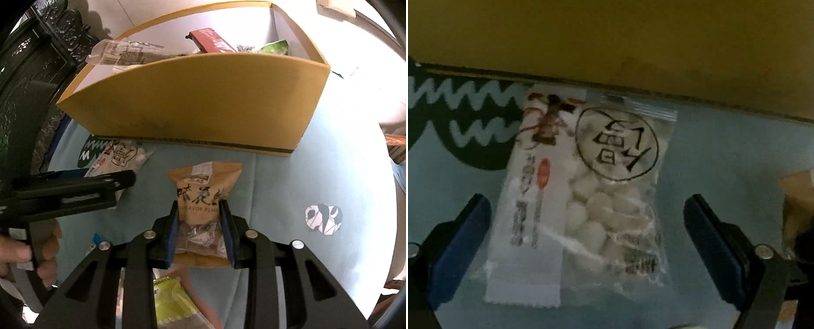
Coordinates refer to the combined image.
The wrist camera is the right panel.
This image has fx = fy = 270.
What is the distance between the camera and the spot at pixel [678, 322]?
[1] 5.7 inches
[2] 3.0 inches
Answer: 1
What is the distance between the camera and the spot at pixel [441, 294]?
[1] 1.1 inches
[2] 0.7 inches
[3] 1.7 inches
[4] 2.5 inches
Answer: 4
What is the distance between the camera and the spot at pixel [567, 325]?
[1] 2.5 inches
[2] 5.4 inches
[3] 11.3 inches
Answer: 2
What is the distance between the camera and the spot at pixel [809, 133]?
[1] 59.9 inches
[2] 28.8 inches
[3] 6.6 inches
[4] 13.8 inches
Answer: 3
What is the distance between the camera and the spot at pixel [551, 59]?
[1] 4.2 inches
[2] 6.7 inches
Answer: 1
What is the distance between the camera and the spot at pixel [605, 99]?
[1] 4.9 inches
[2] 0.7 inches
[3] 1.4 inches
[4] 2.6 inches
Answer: 1
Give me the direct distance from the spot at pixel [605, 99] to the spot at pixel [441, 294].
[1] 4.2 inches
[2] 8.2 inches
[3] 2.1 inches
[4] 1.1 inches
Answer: 1
